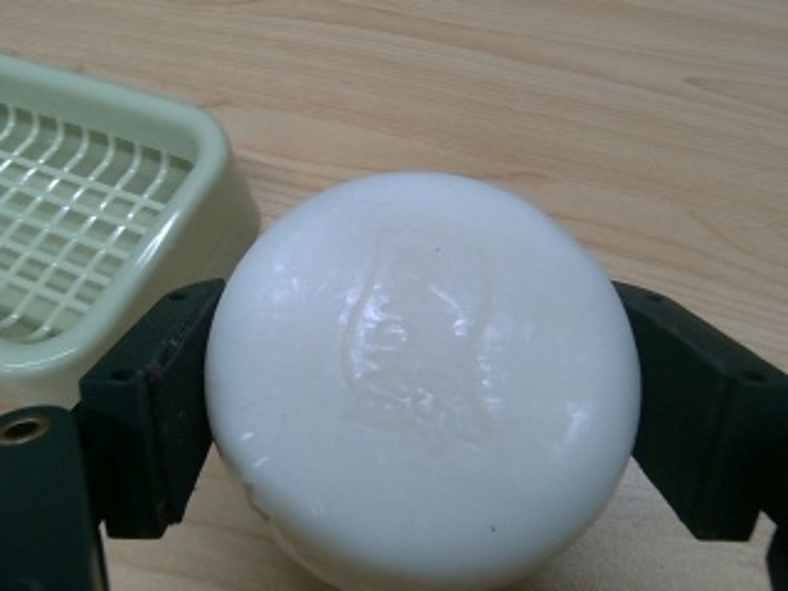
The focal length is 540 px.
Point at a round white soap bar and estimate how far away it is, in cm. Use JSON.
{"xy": [424, 375], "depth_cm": 7.0}
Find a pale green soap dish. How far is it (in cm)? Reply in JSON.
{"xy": [48, 203], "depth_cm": 15.4}
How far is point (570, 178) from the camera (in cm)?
17.1
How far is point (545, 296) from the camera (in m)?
0.07
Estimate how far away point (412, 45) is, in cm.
20.7
